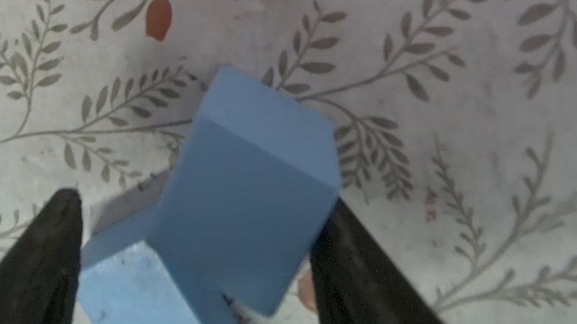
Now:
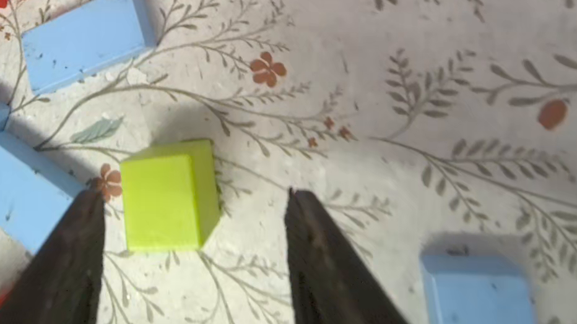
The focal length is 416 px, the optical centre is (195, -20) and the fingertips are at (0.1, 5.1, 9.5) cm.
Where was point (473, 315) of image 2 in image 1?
[118, 303]
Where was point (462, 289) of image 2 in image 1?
[102, 277]
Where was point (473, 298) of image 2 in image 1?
[114, 282]
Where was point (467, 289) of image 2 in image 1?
[106, 275]
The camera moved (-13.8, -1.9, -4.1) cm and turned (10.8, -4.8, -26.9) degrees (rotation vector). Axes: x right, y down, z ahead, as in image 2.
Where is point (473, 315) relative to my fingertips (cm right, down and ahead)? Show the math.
In image 1: (118, 303)
Lens distortion: small
With the camera's turn undone = (118, 303) rotated by (-10.8, 4.8, 26.9) degrees = (-34, 358)
Shift in x = -34 - 473 = -507 px
Pixels from centre = -34 - 195 = -229 px
Depth = (focal length · move right - pixels from centre · move ahead) / shift = (416 · (-13.8) - (-229) · (-4.1)) / (-507) = (-5740.8 - 938.9) / (-507) = -6679.7 / (-507) = 13.2 cm
Right of the camera ≈ 8.8 cm
Down from the camera ≈ 10.0 cm
Offset = (right, down, depth) - fingertips = (8.8, 10.0, 13.2) - (0.1, 5.1, 9.5) = (8.7, 4.9, 3.7) cm
Between the fingers? no
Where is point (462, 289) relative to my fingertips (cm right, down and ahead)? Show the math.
In image 1: (102, 277)
Lens distortion: small
With the camera's turn undone = (102, 277) rotated by (-10.8, 4.8, 26.9) degrees = (-33, 318)
Shift in x = -33 - 462 = -495 px
Pixels from centre = -33 - 195 = -228 px
Depth = (focal length · move right - pixels from centre · move ahead) / shift = (416 · (-13.8) - (-228) · (-4.1)) / (-495) = (-5740.8 - 934.8) / (-495) = -6675.6 / (-495) = 13.5 cm
Right of the camera ≈ 8.7 cm
Down from the camera ≈ 9.4 cm
Offset = (right, down, depth) - fingertips = (8.7, 9.4, 13.5) - (0.1, 5.1, 9.5) = (8.6, 4.3, 4.0) cm
Between the fingers? no
